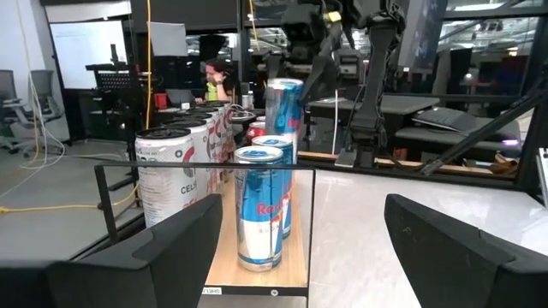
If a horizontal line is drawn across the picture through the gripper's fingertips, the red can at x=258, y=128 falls above it.
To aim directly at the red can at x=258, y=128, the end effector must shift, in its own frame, down.
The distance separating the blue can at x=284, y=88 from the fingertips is 28 centimeters.
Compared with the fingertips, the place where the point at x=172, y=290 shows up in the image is lower.
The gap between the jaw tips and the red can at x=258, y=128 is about 41 centimeters.
